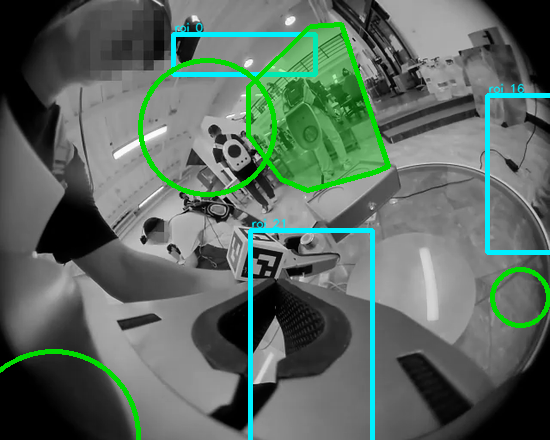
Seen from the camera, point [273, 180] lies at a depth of 10.0 ft.
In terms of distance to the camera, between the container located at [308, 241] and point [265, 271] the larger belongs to the container located at [308, 241].
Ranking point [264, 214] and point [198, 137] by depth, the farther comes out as point [198, 137].
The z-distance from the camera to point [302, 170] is 9.2 ft.
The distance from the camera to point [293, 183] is 8.1 ft.
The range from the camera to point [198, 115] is 8.8 ft.
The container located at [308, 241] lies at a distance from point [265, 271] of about 0.4 ft.
